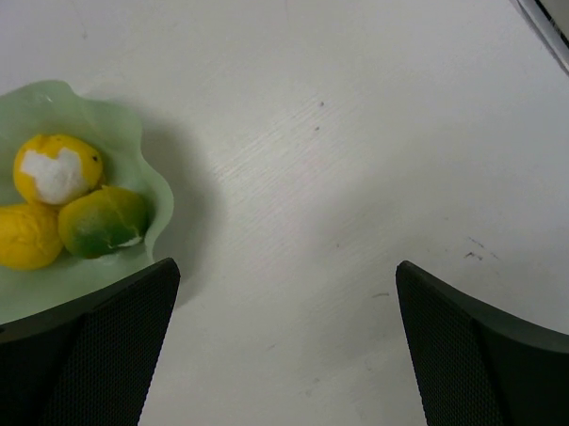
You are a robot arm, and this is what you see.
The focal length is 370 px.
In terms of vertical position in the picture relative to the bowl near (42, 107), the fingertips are further down.
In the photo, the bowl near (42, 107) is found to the left of the gripper.
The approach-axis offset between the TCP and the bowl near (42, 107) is 8 inches.
